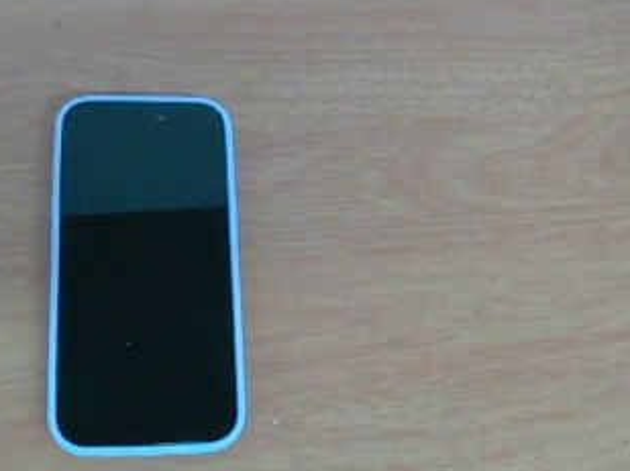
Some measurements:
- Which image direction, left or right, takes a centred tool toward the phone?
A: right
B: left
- B
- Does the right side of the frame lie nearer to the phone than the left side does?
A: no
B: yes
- A
